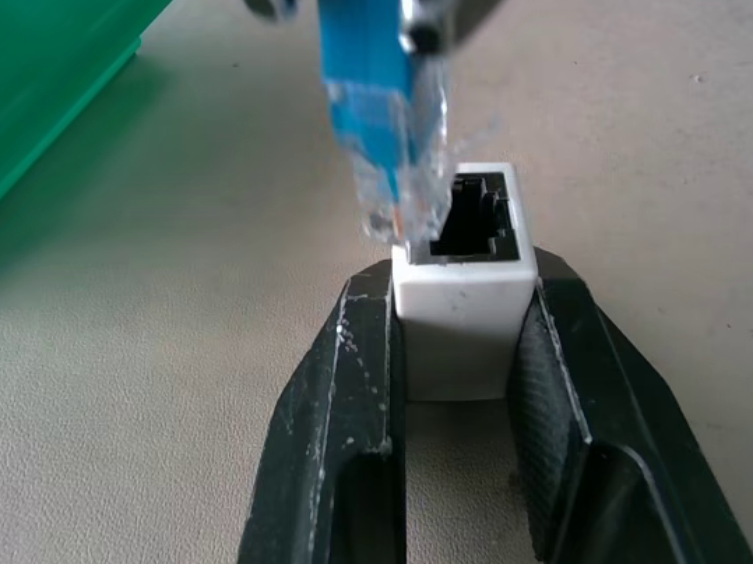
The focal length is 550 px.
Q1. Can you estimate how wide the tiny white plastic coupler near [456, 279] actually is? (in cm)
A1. 1.8cm

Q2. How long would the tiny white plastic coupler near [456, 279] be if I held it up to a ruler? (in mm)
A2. 36mm

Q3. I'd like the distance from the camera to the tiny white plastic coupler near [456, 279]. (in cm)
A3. 7.0cm

